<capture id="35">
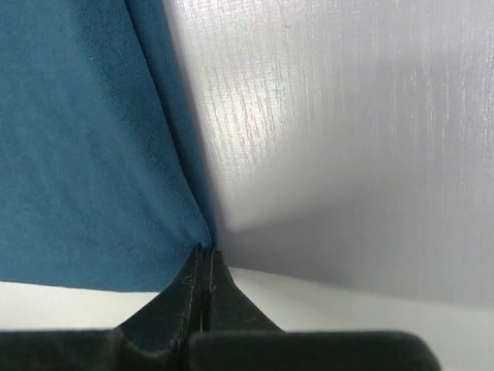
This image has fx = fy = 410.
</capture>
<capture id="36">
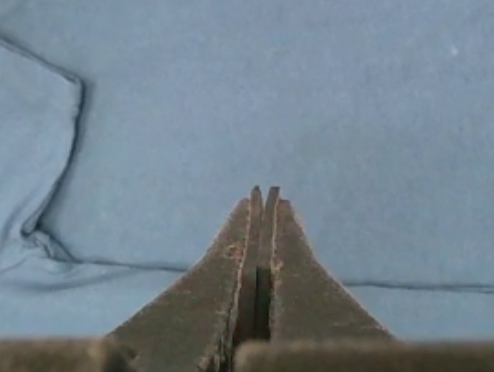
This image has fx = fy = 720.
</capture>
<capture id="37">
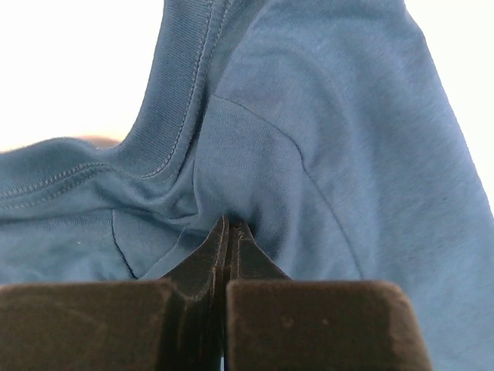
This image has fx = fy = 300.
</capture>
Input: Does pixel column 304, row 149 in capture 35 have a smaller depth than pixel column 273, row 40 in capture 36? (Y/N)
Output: Y.
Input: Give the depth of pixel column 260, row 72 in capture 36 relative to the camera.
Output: Around 12.6 inches.
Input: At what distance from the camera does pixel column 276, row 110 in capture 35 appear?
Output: Around 4.4 inches.
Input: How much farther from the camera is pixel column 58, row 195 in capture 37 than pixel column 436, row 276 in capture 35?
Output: 0.9 inches.
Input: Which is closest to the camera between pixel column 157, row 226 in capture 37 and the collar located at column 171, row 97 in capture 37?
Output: The collar located at column 171, row 97 in capture 37.
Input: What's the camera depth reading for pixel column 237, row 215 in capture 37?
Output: Around 5.7 inches.
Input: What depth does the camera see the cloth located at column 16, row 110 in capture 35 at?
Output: Around 5.4 inches.
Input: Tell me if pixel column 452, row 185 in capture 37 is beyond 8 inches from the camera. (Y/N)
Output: N.
